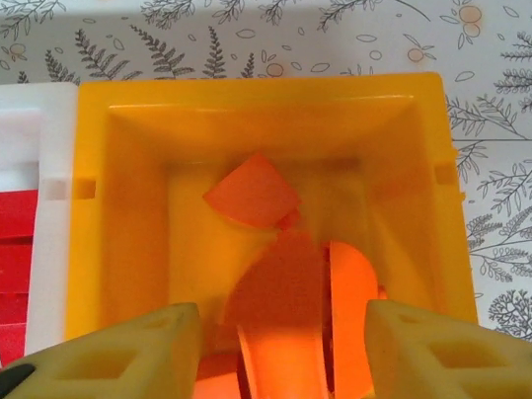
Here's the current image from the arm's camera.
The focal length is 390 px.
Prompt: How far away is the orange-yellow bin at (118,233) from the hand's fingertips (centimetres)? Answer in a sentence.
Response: The orange-yellow bin at (118,233) lies roughly 6.6 cm from the fingertips.

